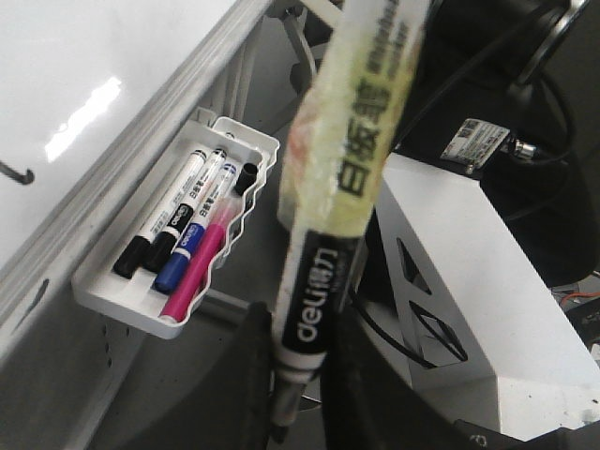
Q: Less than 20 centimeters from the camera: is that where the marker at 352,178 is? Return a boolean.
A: True
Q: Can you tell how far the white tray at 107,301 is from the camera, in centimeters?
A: It's about 33.6 centimeters away.
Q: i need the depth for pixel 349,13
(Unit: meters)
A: Somewhere near 0.101 meters.
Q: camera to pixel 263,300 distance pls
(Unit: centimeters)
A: That's 106.7 centimeters.
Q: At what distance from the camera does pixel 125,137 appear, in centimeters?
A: 21.2 centimeters.
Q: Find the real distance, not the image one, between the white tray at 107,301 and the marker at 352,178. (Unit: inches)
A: I'd say 11.2 inches.
